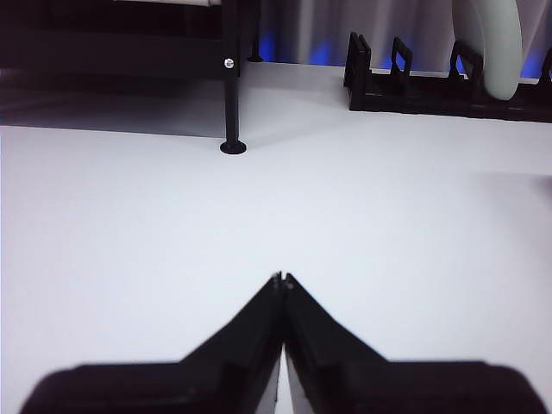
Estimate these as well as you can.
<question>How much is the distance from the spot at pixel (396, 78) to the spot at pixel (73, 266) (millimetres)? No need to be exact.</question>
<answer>It's about 510 mm.</answer>
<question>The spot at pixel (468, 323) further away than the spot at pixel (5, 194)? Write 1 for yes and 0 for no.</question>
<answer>0</answer>
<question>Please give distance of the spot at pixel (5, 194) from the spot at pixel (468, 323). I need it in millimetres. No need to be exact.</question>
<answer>Straight line: 379 mm.</answer>
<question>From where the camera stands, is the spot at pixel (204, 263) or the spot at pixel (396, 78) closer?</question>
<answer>The spot at pixel (204, 263) is closer to the camera.</answer>
